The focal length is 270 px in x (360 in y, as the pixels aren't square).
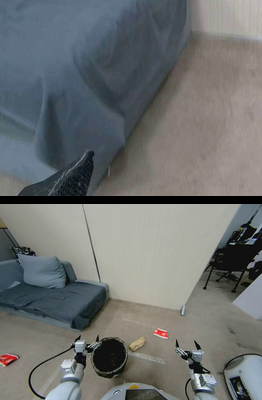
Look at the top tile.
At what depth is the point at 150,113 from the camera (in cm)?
86.0

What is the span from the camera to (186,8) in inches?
39.30

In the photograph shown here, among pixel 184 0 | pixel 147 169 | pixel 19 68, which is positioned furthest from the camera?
pixel 184 0

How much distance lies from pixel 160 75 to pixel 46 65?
17.35 inches

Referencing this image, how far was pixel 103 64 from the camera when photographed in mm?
595

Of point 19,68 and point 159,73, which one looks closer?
point 19,68

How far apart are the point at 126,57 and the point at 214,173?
30.7 cm

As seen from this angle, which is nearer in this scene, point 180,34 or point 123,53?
point 123,53

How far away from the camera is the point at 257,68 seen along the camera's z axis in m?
0.91

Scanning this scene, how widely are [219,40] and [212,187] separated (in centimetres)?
58.1

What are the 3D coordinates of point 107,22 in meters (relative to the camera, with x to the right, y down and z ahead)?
(-0.048, -0.123, 0.622)

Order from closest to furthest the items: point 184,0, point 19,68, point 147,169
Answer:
1. point 19,68
2. point 147,169
3. point 184,0

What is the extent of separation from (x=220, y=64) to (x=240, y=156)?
0.37m

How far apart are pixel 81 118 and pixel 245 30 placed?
2.588ft

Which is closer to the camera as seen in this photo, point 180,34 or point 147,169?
point 147,169

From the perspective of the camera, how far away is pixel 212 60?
995 mm

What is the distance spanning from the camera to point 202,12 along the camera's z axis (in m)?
1.12

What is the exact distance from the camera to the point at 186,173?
672 millimetres

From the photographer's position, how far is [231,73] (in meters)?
0.92

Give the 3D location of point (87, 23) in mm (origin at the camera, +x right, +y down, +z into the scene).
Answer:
(-87, -115, 605)

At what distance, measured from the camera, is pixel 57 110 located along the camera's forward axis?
52.2 centimetres

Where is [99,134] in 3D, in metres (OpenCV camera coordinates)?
(-0.065, 0.059, 0.589)

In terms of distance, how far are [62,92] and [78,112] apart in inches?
1.66
